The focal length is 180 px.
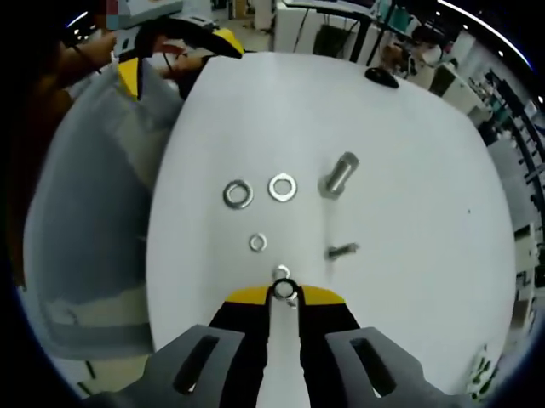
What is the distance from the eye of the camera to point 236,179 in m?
0.218

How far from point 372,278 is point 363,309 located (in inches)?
1.56

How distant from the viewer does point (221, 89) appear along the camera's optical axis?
0.943ft

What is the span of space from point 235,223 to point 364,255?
0.508 feet

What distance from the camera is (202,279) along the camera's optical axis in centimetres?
17.6

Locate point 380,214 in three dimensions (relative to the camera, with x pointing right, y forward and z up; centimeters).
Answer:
(13.3, 21.0, -0.9)

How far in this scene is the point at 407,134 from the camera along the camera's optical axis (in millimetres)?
271

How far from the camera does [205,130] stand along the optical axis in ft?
0.810

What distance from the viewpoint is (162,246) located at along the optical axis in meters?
0.185

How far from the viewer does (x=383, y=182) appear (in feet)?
0.745

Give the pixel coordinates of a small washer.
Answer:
[283, 290]

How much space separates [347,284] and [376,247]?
59mm

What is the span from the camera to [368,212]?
210mm

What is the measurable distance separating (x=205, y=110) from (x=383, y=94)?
1.303 feet

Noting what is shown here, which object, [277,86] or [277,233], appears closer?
[277,233]

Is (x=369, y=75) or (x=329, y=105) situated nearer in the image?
(x=329, y=105)

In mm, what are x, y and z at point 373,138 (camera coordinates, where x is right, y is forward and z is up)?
(158, 256, 115)
